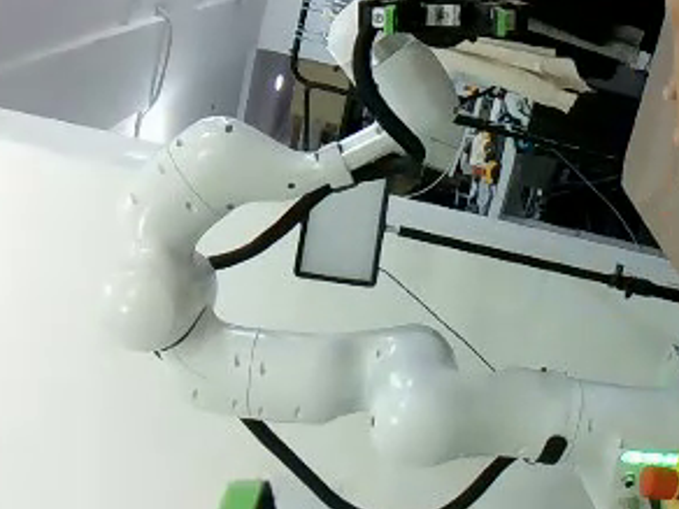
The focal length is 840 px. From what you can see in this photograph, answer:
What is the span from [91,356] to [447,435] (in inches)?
60.40

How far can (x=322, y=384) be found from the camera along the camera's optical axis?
98.1cm

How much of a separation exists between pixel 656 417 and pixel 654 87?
0.405m

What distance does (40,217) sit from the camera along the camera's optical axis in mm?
2118

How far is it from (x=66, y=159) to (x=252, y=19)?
4.426 meters

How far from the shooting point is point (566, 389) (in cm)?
97.0

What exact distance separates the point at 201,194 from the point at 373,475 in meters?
1.433

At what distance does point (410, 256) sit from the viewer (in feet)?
5.771

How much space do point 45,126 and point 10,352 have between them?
0.629 metres

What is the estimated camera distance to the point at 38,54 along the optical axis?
3039mm

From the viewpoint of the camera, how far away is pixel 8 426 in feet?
7.714

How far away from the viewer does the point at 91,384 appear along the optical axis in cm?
225.3

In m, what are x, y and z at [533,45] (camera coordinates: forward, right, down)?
(1.971, 0.462, -0.511)

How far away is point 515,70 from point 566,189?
4.764ft

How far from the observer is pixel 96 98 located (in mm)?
3754

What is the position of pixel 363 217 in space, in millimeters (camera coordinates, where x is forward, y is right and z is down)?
(1282, 36, -56)

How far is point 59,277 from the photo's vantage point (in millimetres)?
2162

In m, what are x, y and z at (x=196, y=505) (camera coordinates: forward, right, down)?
(2.346, -0.427, 0.715)
